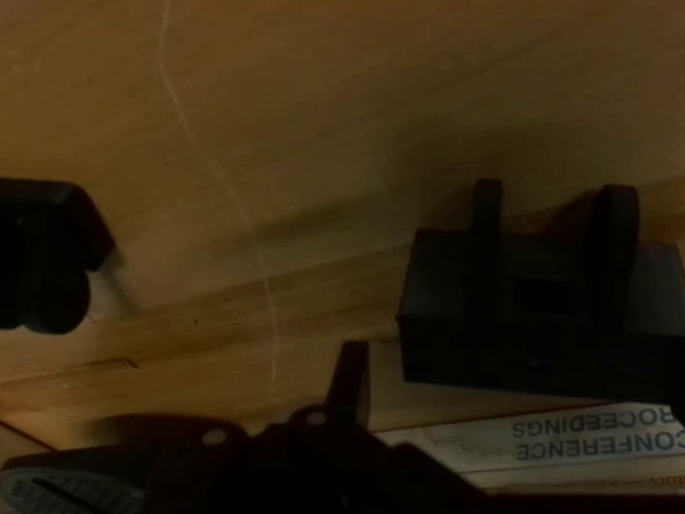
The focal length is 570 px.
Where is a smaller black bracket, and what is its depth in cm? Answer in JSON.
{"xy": [34, 252], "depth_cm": 17.3}
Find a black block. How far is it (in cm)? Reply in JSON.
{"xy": [546, 352], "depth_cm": 14.7}
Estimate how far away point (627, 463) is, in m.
0.20
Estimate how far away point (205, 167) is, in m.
0.17
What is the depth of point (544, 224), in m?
0.16
